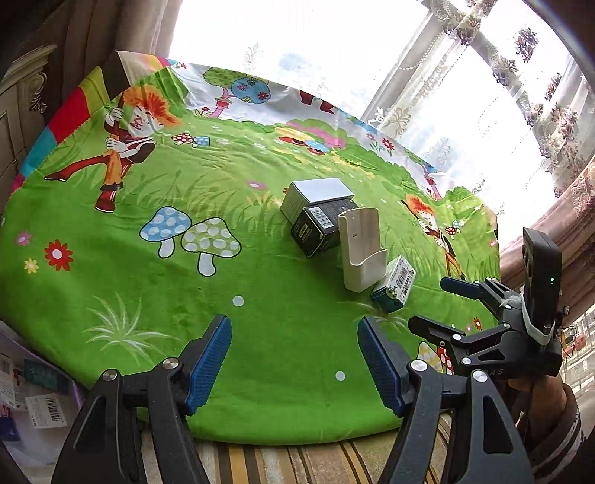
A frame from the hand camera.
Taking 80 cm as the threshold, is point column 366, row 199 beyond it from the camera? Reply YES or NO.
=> NO.
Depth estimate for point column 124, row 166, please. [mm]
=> 218 mm.
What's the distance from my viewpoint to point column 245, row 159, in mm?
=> 310 mm.
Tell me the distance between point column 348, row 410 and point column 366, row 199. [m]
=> 0.324 m.
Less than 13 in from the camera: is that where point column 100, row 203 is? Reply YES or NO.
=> YES.
